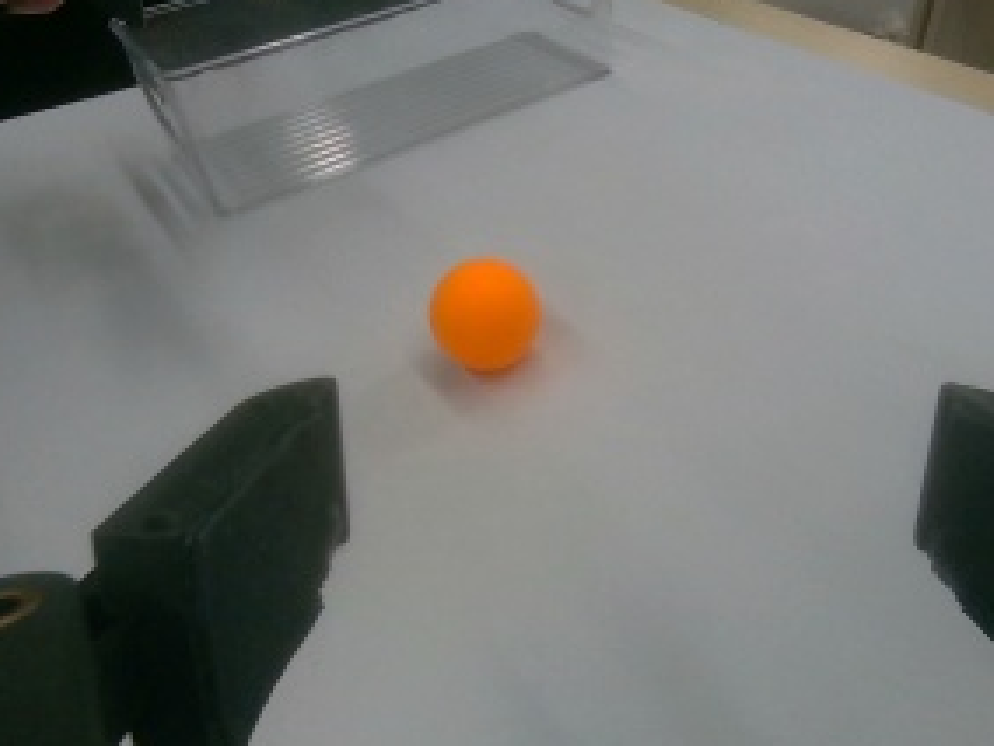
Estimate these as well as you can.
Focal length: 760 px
further back: the ball or the tray - The tray.
the ball grasp width - 0.040 m.
